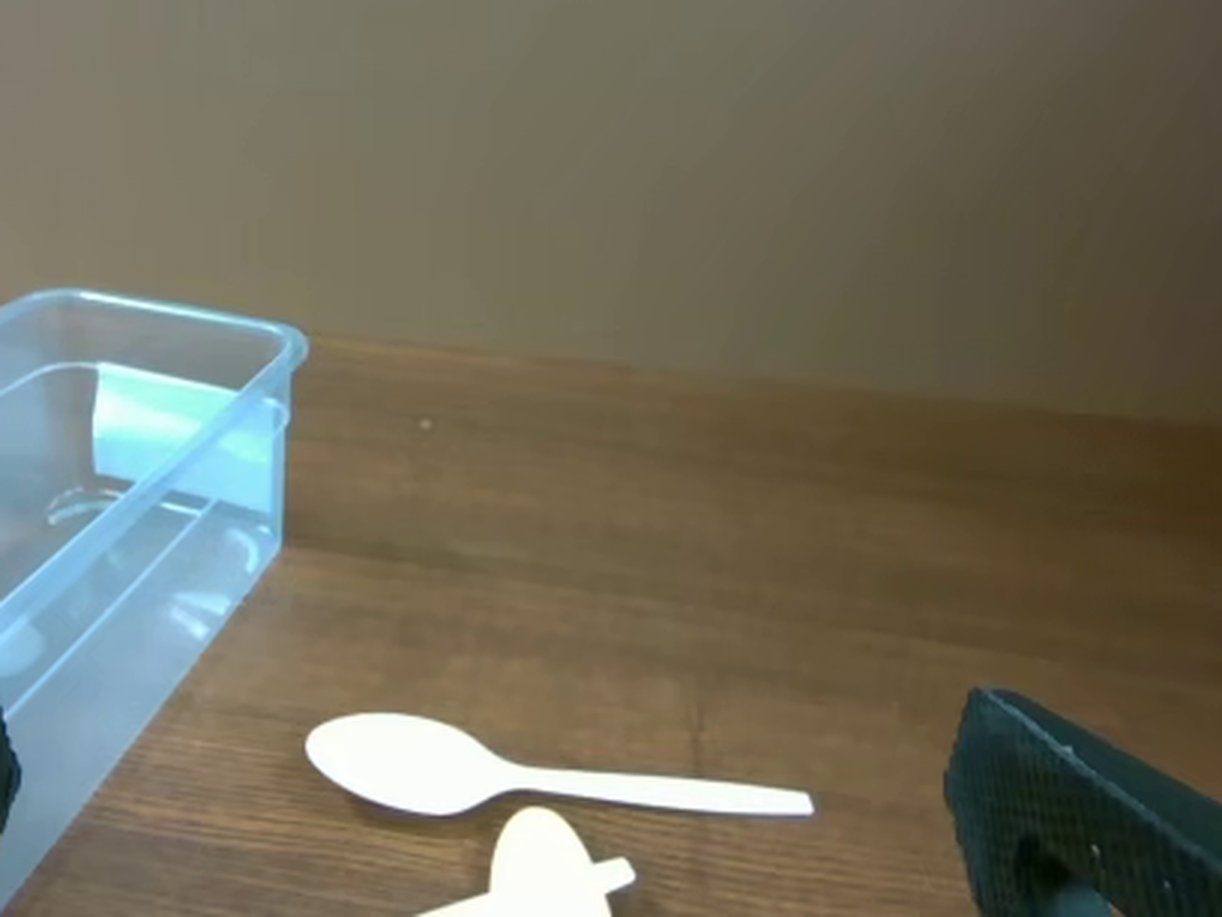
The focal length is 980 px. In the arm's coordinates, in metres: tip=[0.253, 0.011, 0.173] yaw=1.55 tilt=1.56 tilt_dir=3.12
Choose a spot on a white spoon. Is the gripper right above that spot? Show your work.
White spoon: pixel (405, 762)
Going straight down, the gripper lands: below the picture
Gap right in the picture ≈ -0.011 m
Gap up in the picture ≈ 0.156 m
Picture right, in the arm's axes = (cos(yaw), sin(yaw)) = (cos(1.55), sin(1.55)) = (0.021, 1.000)
Picture up, in the arm's axes = (-sin(yaw), cos(yaw)) = (-1.000, 0.021)
Move = gap right · picture right + gap up · picture up = -0.011 · (0.021, 1.000) + 0.156 · (-1.000, 0.021) = (-0.156, -0.008) m
Goal = tip + move = (0.253, 0.011) + (-0.156, -0.008) = (0.097, 0.003) m
Length of the move = √((-0.156)² + (-0.008)²) = 0.156 m
Lined up (within 0.02 m)? 0.156 ≥ 0.02, so no
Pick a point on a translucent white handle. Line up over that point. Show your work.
Translucent white handle: pixel (690, 795)
Going straight down, the gripper lands: below the picture
Gap right in the picture ≈ 0.084 m
Gap up in the picture ≈ 0.161 m
Picture right, in the arm's axes = (cos(yaw), sin(yaw)) = (cos(1.55), sin(1.55)) = (0.021, 1.000)
Picture up, in the arm's axes = (-sin(yaw), cos(yaw)) = (-1.000, 0.021)
Move = gap right · picture right + gap up · picture up = 0.084 · (0.021, 1.000) + 0.161 · (-1.000, 0.021) = (-0.159, 0.087) m
Goal = tip + move = (0.253, 0.011) + (-0.159, 0.087) = (0.094, 0.098) m
Length of the move = √((-0.159)² + 0.087²) = 0.181 m
Already lined up (within 0.02 m)? 0.181 ≥ 0.02, so no
